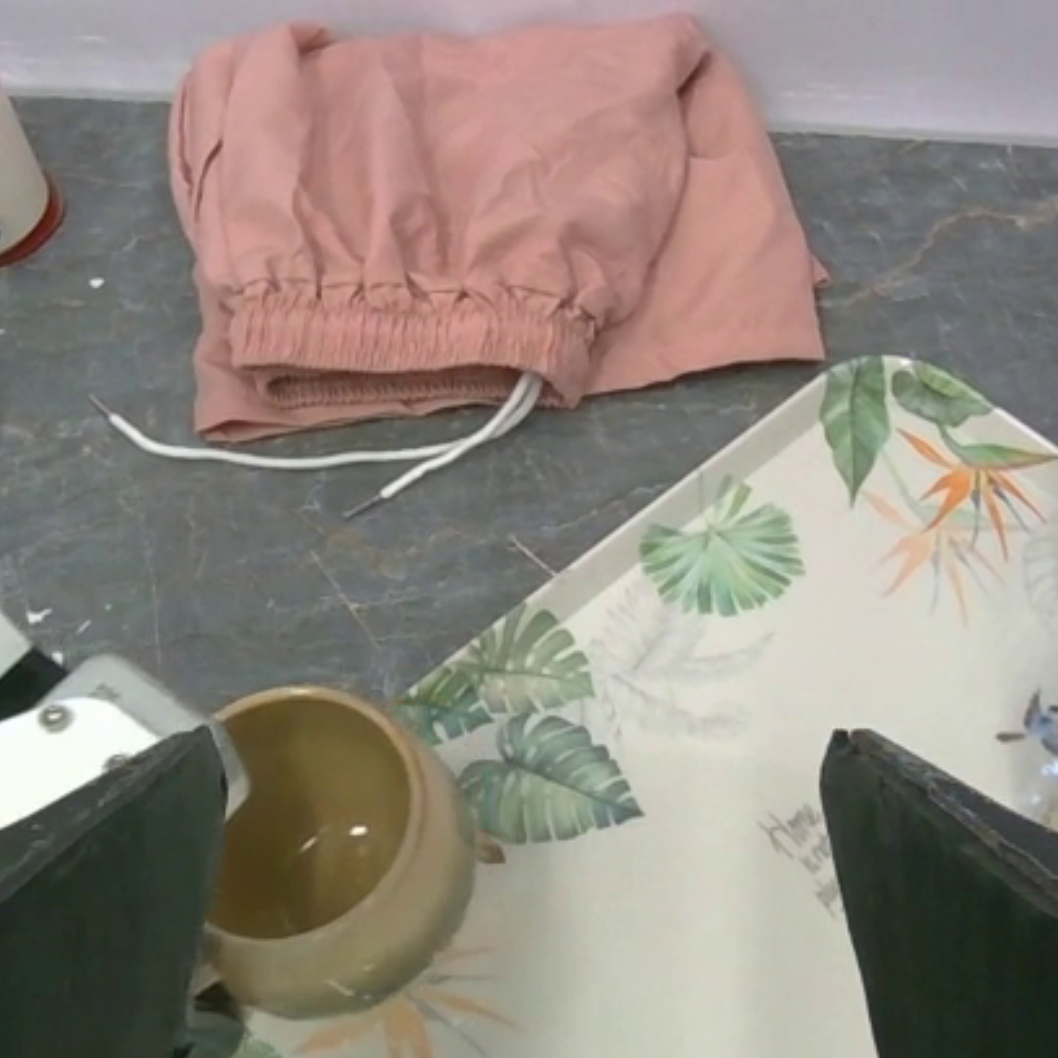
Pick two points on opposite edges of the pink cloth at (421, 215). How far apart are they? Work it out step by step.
Actual size: about 28.8 cm
Opposite edges: (190, 239), (781, 179)
Size in the image = sqrt((781 - 190)^2 + (239 - 179)^2) = 594 px
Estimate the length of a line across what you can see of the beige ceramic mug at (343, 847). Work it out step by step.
Actual size: about 9.6 cm
Opposite edges: (335, 1012), (352, 696)
Size in the image = sqrt((352 - 335)^2 + (1012 - 696)^2) = 316 px
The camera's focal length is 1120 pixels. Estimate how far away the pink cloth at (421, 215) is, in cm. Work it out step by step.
Distance from the camera = focal length * actual size / size in the image = 1120 * 28.8 / 594 = 54.3 cm
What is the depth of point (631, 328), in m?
0.536
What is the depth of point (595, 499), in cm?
50.8
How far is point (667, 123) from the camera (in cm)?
55.0
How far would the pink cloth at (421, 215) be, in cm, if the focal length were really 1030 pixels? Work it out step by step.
Distance from the camera = focal length * actual size / size in the image = 1030 * 28.8 / 594 = 49.9 cm
